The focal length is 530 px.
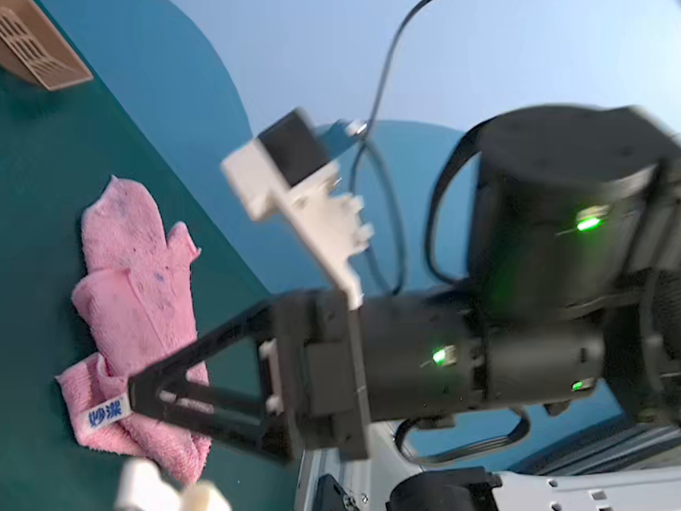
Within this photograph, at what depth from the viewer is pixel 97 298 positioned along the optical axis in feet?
1.137

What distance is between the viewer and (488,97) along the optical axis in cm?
58.0

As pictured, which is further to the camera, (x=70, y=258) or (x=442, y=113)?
(x=442, y=113)

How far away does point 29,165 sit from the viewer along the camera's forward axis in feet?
1.229

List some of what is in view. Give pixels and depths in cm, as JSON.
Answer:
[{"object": "crumpled pink cloth", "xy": [130, 282], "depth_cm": 37.8}]

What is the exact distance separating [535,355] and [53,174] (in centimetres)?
36.0

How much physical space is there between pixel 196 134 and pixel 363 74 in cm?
20.0

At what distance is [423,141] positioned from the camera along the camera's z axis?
59.9 centimetres

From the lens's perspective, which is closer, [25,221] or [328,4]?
[25,221]

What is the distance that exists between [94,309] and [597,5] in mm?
516

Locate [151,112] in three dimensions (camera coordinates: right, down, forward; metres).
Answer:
(-0.224, -0.155, 0.598)

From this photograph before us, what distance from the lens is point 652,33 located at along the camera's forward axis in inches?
21.69

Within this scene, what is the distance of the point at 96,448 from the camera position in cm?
30.3

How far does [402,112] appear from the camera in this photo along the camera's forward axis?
58.9 centimetres

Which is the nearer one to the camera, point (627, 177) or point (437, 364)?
point (627, 177)

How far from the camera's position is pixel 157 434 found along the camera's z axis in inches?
12.48

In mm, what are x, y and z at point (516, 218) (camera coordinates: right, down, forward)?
(62, -12, 209)

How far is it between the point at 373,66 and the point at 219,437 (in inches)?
17.44
